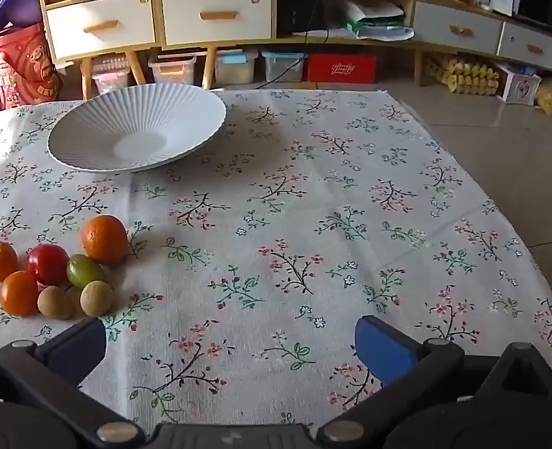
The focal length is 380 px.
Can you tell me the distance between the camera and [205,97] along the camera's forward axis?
0.452m

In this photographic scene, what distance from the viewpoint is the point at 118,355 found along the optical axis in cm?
23.5

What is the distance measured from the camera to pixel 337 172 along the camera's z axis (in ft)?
1.378

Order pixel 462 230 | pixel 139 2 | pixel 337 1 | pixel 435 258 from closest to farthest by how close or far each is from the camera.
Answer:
pixel 435 258 → pixel 462 230 → pixel 139 2 → pixel 337 1

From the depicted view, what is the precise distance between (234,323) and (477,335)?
19.2 centimetres

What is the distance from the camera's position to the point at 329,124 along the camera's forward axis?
50.8 centimetres

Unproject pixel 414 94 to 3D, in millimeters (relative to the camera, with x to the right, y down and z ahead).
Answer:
(568, -518, 1419)

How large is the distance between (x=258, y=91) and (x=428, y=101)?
1.077 meters

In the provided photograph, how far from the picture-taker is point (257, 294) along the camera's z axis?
0.951 ft

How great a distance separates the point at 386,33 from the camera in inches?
48.90

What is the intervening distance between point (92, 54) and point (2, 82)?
1.175 feet

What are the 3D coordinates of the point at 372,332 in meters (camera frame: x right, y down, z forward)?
(0.032, 0.035, 0.119)

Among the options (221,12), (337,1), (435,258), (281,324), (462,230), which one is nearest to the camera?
(281,324)

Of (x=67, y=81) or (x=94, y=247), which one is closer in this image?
(x=94, y=247)

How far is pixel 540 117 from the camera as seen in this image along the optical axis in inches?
58.48

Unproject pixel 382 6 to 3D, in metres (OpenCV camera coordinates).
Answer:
(0.432, -0.828, 1.272)

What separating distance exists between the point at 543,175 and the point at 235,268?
1343mm

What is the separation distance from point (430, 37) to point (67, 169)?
4.610ft

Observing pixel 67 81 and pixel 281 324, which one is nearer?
pixel 281 324

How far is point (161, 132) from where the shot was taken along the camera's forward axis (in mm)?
448

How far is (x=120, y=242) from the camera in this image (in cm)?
29.0

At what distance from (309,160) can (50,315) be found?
312mm
